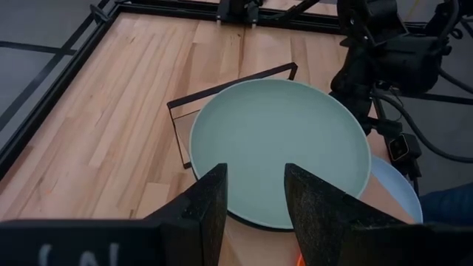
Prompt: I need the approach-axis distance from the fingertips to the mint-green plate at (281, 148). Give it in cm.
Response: 16 cm.

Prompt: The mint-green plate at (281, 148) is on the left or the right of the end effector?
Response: Right.

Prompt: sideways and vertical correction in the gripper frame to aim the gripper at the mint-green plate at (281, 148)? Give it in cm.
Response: Right: 4 cm / down: 6 cm.

